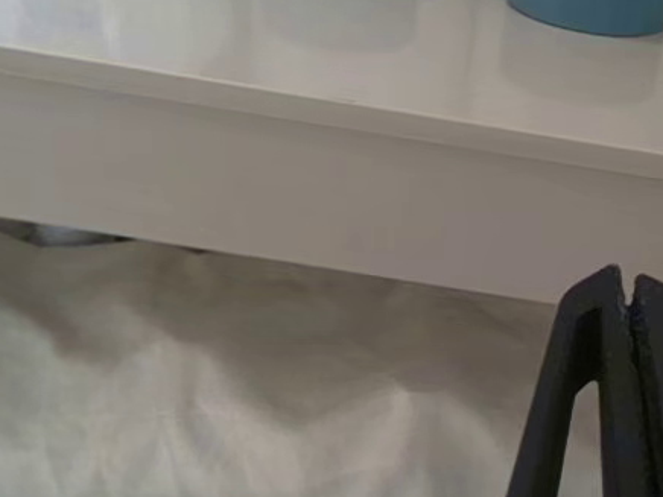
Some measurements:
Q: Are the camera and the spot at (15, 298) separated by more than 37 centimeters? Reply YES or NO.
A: YES.
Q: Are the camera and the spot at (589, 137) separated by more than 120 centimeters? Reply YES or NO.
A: NO.
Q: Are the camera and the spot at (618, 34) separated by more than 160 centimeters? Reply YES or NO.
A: NO.
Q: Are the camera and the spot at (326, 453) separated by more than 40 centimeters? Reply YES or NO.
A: YES.
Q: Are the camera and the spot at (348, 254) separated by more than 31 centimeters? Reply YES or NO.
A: YES.
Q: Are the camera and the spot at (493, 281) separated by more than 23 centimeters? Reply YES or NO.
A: YES.
